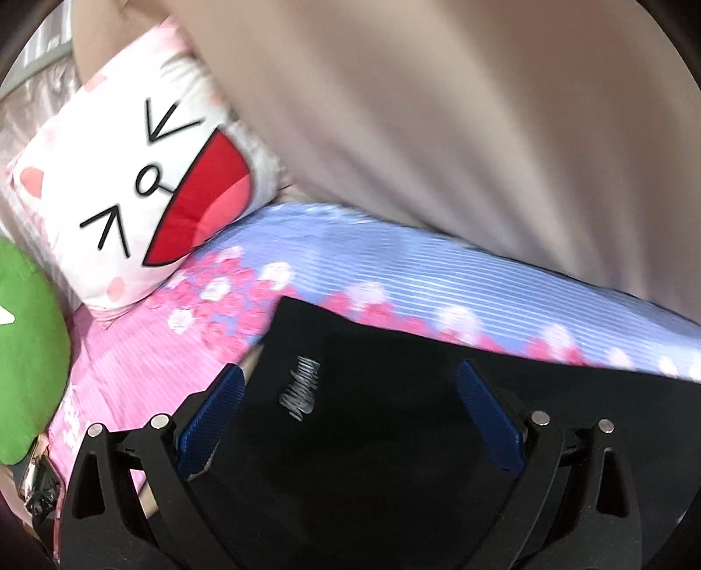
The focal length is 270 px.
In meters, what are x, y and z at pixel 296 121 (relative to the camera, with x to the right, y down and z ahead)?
(-0.054, -0.169, 0.236)

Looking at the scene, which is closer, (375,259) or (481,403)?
(481,403)

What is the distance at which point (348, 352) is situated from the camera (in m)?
0.208

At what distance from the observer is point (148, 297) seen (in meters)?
0.299

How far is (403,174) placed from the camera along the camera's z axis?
0.773 feet

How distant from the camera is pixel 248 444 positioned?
165mm

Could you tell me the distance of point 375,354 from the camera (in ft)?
0.676

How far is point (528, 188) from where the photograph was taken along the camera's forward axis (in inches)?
6.96

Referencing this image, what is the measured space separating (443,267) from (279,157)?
24.2 centimetres

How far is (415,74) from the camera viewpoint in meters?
0.144

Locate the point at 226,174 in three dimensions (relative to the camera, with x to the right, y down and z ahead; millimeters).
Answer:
(-153, -139, 290)

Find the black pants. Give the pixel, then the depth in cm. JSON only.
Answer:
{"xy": [359, 420], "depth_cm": 17.4}

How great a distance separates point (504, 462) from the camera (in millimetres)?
61

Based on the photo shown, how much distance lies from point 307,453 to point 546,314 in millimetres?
250

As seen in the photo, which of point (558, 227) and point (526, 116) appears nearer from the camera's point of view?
point (526, 116)

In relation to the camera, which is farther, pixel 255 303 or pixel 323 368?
pixel 255 303

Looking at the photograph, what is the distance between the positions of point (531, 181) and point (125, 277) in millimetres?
448

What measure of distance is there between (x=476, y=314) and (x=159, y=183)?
365mm
